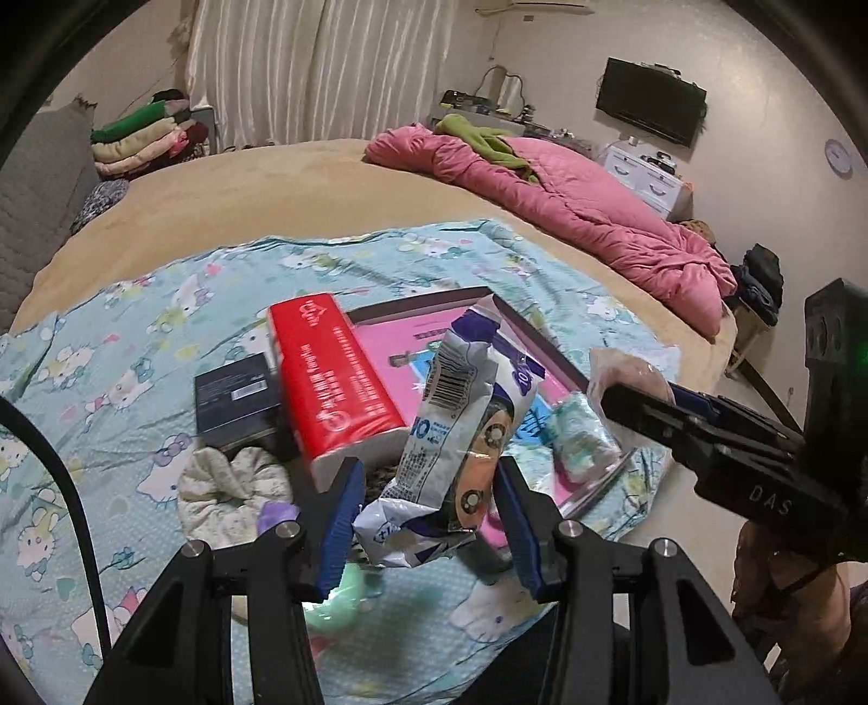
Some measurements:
Can you estimate how wide the red tissue pack near (342, 410) actually is? [cm]
approximately 7.0 cm
When you look at this photo, can you tell me which of the two, the red tissue pack near (342, 410) or the pink quilt near (580, 202), is positioned farther away from the camera that took it?
the pink quilt
